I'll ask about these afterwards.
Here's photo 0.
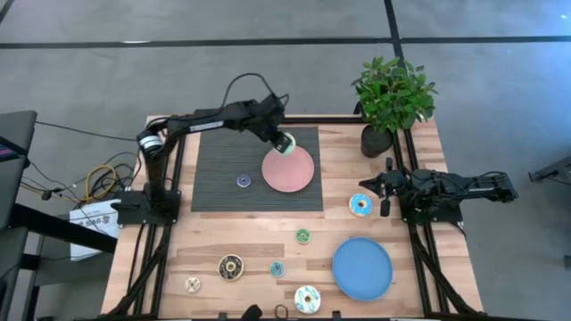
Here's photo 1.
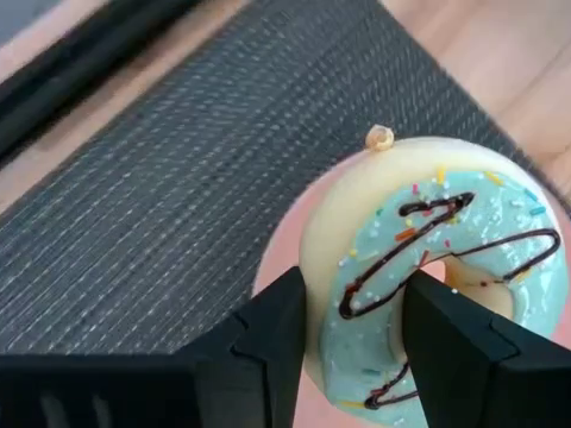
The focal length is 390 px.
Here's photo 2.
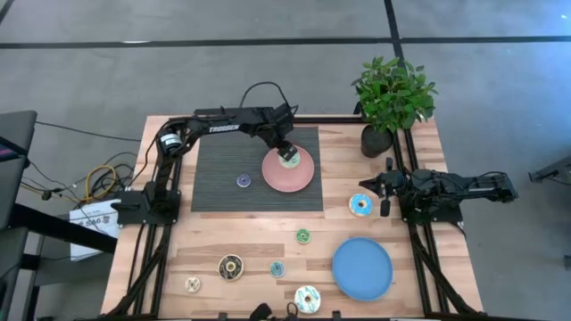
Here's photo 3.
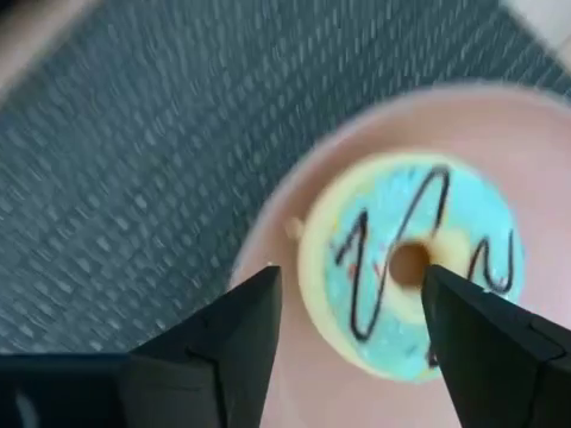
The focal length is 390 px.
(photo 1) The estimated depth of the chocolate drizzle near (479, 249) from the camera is 91mm.
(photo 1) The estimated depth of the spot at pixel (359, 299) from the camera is 90mm.
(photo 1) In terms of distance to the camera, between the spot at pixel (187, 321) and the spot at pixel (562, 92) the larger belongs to the spot at pixel (562, 92).
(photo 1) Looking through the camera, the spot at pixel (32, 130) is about 201mm away.
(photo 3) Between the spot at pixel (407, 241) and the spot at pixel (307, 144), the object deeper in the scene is the spot at pixel (307, 144).
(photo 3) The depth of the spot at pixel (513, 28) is 161mm.
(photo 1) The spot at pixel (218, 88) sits 213mm from the camera.
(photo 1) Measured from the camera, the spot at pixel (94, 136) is 204mm away.
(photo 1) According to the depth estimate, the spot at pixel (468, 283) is 99mm from the camera.
